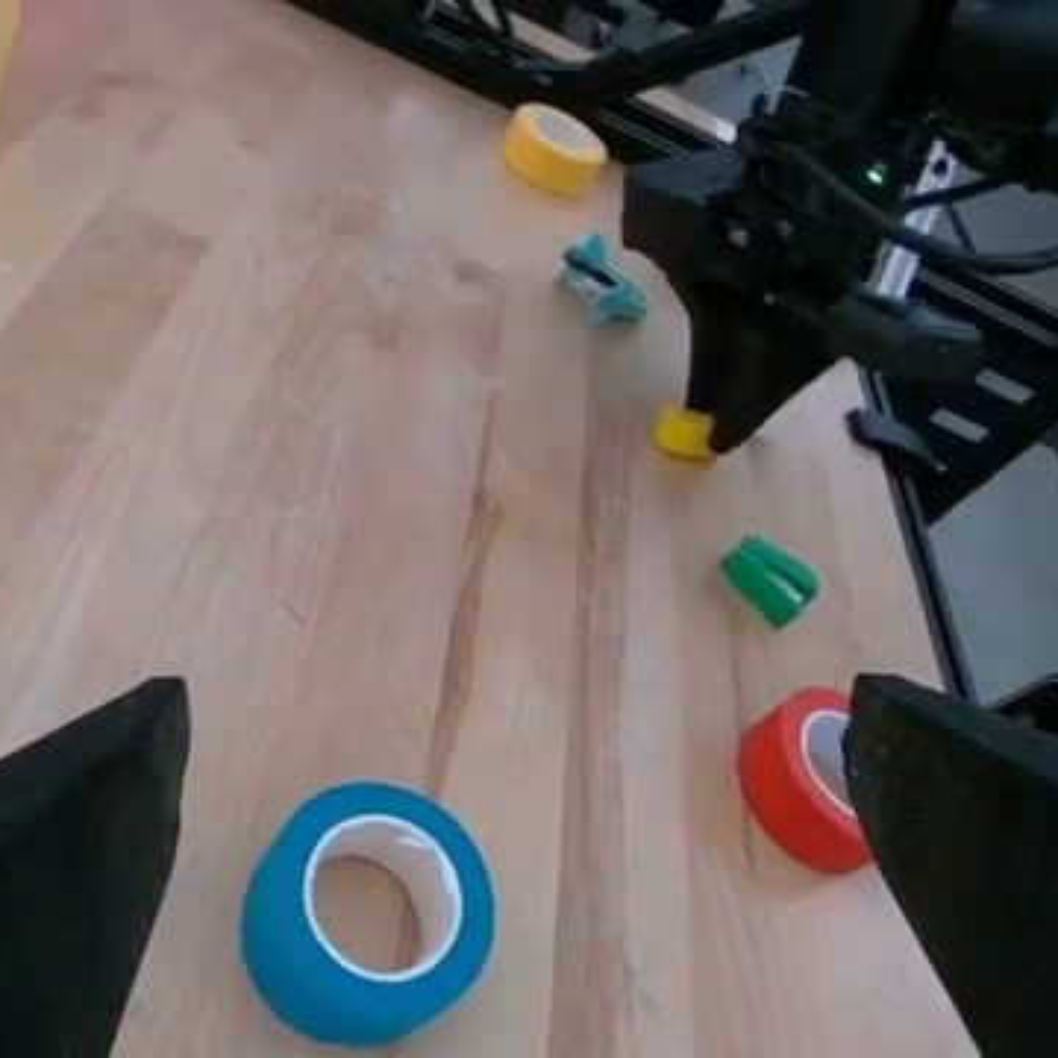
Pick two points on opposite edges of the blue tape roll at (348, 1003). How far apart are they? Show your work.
Actual size ≈ 5.8 cm
Opposite edges: (270, 850), (465, 987)
Apparent size = √((465 - 270)² + (987 - 850)²) = 238 px
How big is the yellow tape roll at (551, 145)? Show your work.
Actual size ≈ 6.0 cm
Opposite edges: (509, 128), (599, 173)
Apparent size = √((599 - 509)² + (173 - 128)²) = 101 px
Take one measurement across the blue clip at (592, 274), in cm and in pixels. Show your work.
Actual size ≈ 4.8 cm
Opposite edges: (571, 245), (624, 319)
Apparent size = √((624 - 571)² + (319 - 245)²) = 91 px
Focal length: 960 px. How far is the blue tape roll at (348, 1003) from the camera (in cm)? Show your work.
Distance from the camera = focal length × actual size / apparent size = 960 × 5.8 / 238 = 23.4 cm
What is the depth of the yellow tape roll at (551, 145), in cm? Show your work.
Distance from the camera = focal length × actual size / apparent size = 960 × 6.0 / 101 = 57.0 cm
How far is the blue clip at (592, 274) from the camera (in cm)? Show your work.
Distance from the camera = focal length × actual size / apparent size = 960 × 4.8 / 91 = 50.6 cm
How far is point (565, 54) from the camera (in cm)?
68.5
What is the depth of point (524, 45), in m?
0.65
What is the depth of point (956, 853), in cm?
8.6
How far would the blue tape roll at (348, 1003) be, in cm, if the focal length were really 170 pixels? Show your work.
Distance from the camera = focal length × actual size / apparent size = 170 × 5.8 / 238 = 4.1 cm
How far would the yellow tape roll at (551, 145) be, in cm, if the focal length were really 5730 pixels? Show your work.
Distance from the camera = focal length × actual size / apparent size = 5730 × 6.0 / 101 = 340.4 cm
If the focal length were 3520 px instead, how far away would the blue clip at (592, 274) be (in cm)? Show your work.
Distance from the camera = focal length × actual size / apparent size = 3520 × 4.8 / 91 = 185.7 cm
